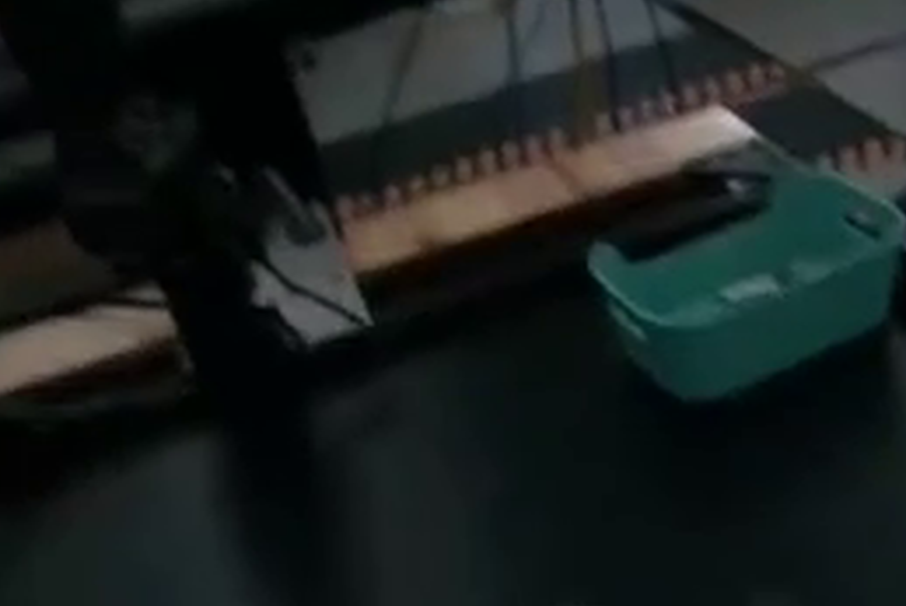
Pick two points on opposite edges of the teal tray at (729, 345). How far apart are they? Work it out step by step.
True span ~ 16.1 cm
Edge pixels: (621, 337), (903, 221)
Span in the image = sqrt((903 - 621)**2 + (337 - 221)**2) = 305 px
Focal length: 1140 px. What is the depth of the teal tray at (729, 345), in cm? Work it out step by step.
Distance from the camera = focal length * true span / span in the image = 1140 * 16.1 / 305 = 60.2 cm
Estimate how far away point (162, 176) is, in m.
0.583
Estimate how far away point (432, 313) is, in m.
0.705
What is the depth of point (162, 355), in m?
0.738
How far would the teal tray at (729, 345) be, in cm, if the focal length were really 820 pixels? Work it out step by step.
Distance from the camera = focal length * true span / span in the image = 820 * 16.1 / 305 = 43.3 cm
